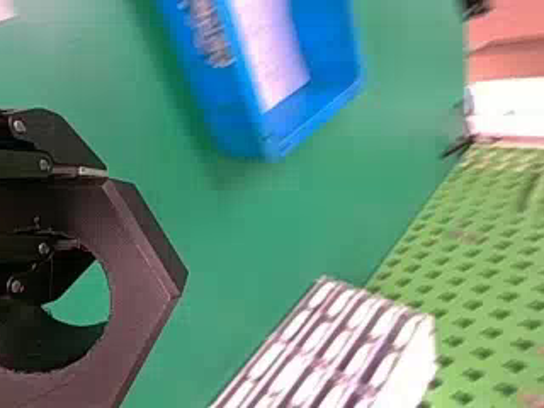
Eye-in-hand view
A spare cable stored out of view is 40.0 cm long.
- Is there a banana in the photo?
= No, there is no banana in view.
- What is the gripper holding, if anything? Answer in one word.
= Nothing
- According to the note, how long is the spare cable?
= 40.0 cm
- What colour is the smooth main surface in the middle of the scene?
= The main surface is green.
- Which sits in front relative to the camera, the bin @ (226, 106) or the spot at (420, 158)?
= bin @ (226, 106)
